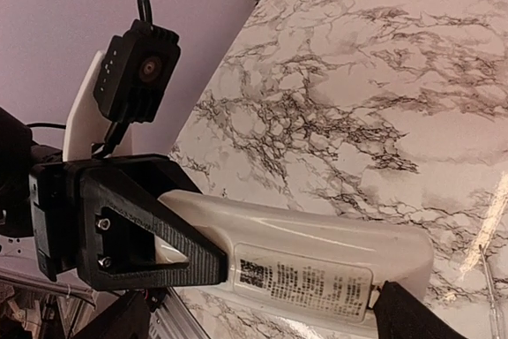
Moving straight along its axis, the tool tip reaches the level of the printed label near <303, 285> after 1.2 centimeters.
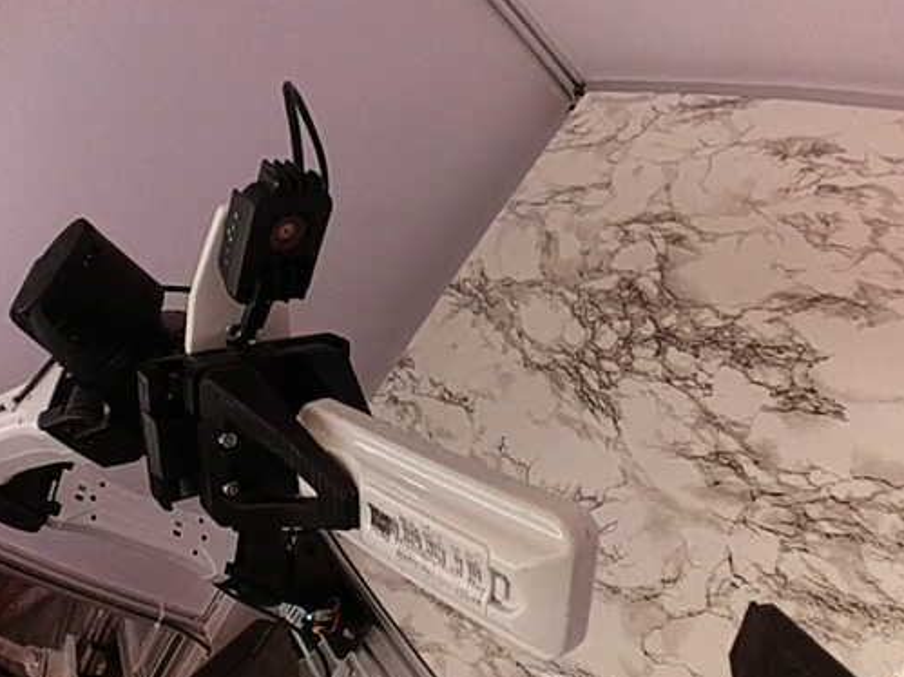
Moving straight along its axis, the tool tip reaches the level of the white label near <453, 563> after 6.1 centimeters.
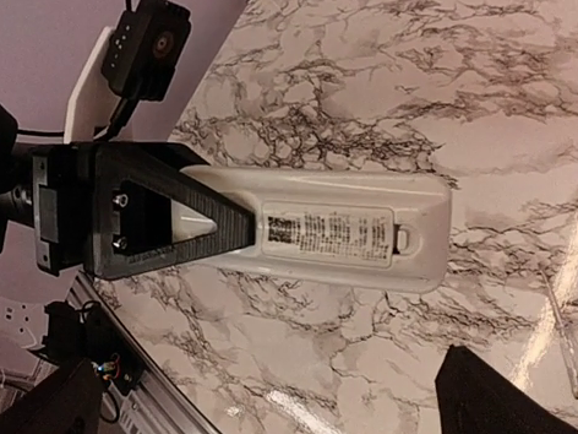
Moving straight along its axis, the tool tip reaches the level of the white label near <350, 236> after 7.2 centimeters.
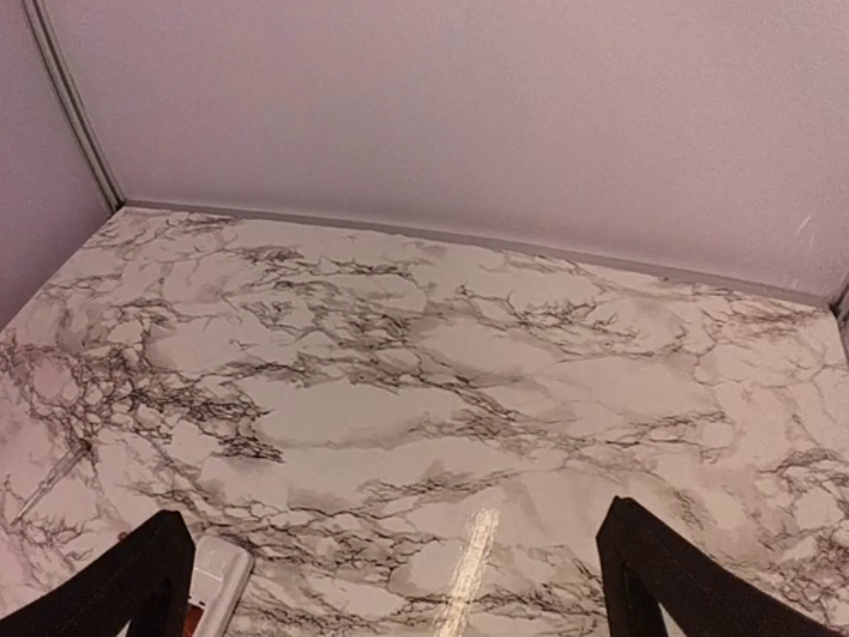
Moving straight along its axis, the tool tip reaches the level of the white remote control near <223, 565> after 13.1 centimeters.
